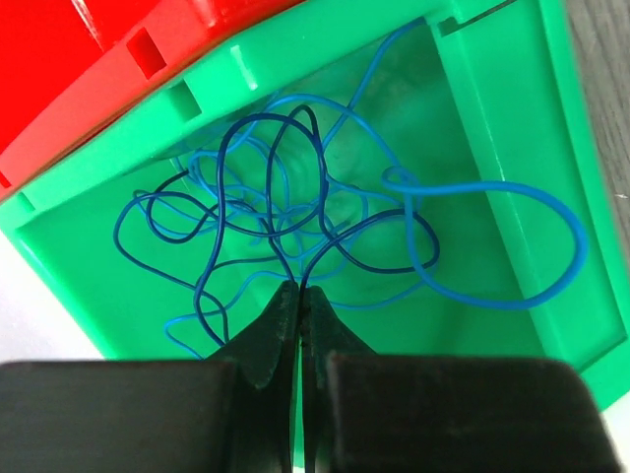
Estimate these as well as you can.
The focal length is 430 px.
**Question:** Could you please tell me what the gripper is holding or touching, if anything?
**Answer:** It seems to be holding a dark blue cable.

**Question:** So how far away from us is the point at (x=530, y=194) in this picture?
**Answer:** around 9.3 cm

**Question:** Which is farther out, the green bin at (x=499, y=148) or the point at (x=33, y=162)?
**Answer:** the point at (x=33, y=162)

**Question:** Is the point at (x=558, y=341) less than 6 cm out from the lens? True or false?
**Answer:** false

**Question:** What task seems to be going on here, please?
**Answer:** The gripper seems to be picking tangled cables out of a bin, or placing them into it.

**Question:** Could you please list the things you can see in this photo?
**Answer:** A green bin, a red bin, light and dark blue cables, a black gripper, and part of a grey surface are in view.

